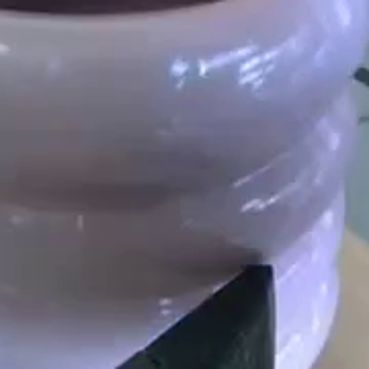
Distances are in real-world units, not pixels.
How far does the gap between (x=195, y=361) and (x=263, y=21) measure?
0.140 ft

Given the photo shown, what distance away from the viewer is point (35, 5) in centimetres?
14.0

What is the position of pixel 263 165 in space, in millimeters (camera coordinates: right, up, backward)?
(12, 3, -97)

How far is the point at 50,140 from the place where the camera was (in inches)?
3.35

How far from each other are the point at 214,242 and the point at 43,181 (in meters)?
0.027

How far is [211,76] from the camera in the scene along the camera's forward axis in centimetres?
8.4

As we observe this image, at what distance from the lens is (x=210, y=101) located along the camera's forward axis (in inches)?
3.33

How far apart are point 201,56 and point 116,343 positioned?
56 millimetres

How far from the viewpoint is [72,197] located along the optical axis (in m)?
0.093

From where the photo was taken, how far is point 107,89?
0.082 meters

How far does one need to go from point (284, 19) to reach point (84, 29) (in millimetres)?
25

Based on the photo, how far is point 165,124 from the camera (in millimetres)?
84

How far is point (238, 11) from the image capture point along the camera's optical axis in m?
0.084

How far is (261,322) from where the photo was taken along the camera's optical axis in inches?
3.68

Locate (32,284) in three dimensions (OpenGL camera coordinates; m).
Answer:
(-0.022, -0.015, -0.107)

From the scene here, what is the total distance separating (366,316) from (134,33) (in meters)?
0.117

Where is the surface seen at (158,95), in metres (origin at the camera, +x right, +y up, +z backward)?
(-0.003, 0.011, -0.083)
